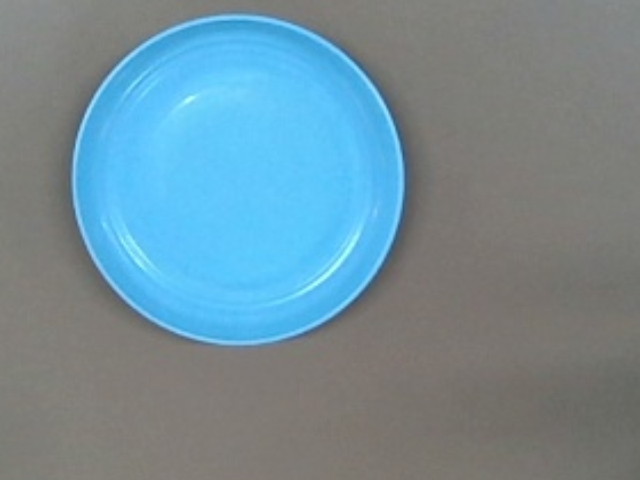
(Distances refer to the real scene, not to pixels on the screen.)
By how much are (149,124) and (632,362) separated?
1.131 feet

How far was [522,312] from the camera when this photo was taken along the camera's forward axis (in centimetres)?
57.6

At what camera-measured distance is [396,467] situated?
1.944 feet

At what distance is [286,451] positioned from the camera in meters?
0.587

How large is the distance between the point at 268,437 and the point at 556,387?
0.629ft

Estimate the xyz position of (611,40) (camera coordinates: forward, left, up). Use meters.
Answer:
(0.547, -0.175, 0.121)

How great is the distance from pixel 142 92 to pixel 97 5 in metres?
0.060

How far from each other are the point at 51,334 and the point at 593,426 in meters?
0.361

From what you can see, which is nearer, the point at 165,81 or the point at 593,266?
the point at 165,81

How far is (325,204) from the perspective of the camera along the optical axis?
1.808 ft

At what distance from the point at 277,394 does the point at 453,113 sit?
212mm

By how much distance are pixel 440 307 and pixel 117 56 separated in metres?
0.256

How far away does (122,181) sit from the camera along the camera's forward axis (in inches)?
21.24

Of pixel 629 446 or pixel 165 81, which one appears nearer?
pixel 165 81

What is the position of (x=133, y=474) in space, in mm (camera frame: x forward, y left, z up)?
(585, 125, -158)

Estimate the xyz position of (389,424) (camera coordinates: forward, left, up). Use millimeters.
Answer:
(586, -45, -122)

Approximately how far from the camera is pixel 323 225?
55.3 centimetres

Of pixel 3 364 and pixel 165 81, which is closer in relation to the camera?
pixel 165 81

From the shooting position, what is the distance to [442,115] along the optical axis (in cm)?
55.1

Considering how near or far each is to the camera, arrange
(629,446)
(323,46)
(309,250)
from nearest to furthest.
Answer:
(323,46) → (309,250) → (629,446)

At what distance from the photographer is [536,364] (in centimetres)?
58.3

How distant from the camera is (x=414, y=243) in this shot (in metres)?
0.565

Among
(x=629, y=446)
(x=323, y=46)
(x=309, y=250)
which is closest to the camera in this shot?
(x=323, y=46)
